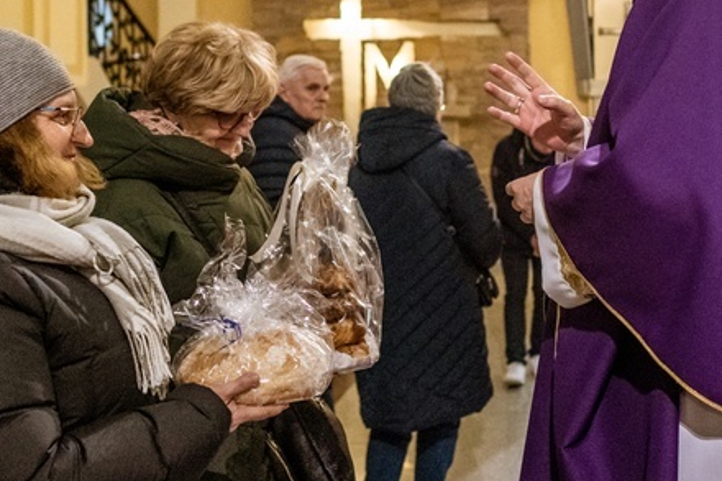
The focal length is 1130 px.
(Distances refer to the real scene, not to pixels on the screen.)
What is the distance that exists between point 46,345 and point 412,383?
246 centimetres

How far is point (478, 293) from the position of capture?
4.22m

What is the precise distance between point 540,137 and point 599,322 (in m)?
0.49

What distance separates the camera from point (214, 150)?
2348 millimetres

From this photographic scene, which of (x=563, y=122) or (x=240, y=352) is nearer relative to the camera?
(x=240, y=352)

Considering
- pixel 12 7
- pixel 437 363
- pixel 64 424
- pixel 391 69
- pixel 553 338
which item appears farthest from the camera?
pixel 391 69

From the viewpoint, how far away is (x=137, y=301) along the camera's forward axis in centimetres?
175

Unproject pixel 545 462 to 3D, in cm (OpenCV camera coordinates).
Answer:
(33, 40, 205)

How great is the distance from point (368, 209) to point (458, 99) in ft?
24.6

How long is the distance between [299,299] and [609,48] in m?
6.68

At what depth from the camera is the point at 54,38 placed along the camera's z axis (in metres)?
9.67

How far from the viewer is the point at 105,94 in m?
2.41

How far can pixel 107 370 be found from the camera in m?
1.66

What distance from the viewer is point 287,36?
11.6 m

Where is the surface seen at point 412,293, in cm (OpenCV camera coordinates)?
(18, 18, 398)

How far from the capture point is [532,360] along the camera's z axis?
6.91m

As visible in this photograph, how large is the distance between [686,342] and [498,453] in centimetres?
353

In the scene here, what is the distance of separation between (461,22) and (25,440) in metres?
10.4

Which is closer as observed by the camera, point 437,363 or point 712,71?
point 712,71

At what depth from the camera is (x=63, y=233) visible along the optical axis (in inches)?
62.9

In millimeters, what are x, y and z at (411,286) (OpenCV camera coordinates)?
(177, 161, 3972)

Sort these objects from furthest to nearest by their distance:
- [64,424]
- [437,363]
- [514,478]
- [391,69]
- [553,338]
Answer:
[391,69] > [514,478] > [437,363] > [553,338] > [64,424]

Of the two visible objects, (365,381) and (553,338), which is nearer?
(553,338)
